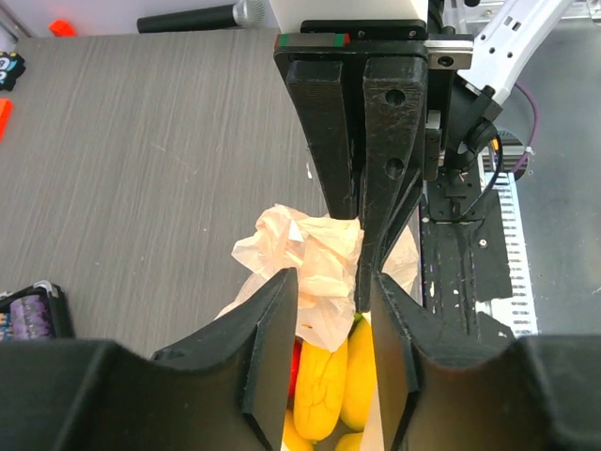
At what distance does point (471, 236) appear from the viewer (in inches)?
19.72

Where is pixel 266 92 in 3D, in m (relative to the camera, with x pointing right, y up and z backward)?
(-0.052, 0.210, -0.648)

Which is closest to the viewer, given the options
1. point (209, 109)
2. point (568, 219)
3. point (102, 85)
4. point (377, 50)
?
point (377, 50)

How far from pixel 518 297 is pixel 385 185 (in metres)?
0.380

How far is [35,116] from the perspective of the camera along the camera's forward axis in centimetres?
70.5

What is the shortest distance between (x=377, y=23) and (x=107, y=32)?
0.802m

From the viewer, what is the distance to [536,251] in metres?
0.481

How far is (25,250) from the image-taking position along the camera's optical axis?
606 millimetres

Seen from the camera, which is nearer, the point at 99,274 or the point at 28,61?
the point at 99,274

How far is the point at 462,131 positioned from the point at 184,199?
0.386 meters

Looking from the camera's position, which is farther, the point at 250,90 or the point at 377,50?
the point at 250,90

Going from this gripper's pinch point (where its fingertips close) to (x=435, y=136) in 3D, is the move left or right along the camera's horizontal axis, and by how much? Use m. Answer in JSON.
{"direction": "right", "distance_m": 0.054}

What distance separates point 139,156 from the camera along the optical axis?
2.095ft

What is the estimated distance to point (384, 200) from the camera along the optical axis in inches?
7.10

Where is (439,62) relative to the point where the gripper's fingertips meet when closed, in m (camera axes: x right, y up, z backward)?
(0.043, 0.083, -0.005)

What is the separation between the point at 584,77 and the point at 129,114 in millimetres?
707

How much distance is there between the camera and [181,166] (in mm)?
618

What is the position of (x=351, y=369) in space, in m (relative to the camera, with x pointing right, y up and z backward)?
(0.053, -0.148, -0.412)

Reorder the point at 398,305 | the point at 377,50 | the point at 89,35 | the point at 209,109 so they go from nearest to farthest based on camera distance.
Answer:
the point at 398,305 → the point at 377,50 → the point at 209,109 → the point at 89,35

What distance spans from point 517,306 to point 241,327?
1.531 ft

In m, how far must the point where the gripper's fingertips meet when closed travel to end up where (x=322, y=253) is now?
0.028

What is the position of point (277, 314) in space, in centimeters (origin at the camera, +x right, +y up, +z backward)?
(-0.5, -2.1, -9.9)

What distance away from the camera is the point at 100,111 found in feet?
2.254

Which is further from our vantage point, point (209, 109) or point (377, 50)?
point (209, 109)

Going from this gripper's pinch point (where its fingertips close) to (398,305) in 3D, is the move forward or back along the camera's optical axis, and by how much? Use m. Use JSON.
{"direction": "back", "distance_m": 0.047}

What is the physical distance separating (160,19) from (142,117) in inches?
8.12

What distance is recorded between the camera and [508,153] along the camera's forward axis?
0.536m
